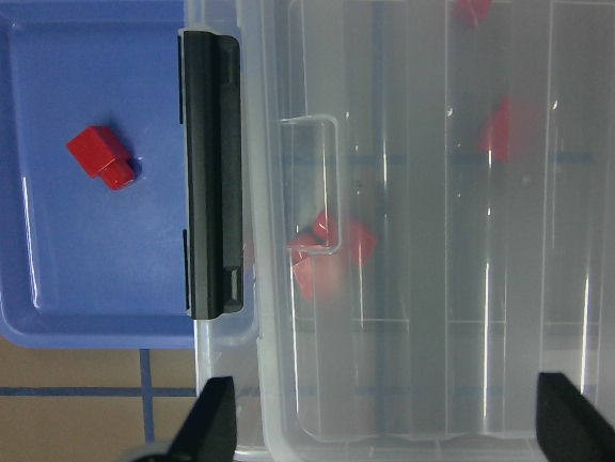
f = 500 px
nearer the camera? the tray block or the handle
The handle
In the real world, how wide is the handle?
3.2 cm
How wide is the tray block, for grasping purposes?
4.1 cm
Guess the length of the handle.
17.3 cm
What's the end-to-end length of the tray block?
6.0 cm
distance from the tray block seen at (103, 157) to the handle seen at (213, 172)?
19.8 cm
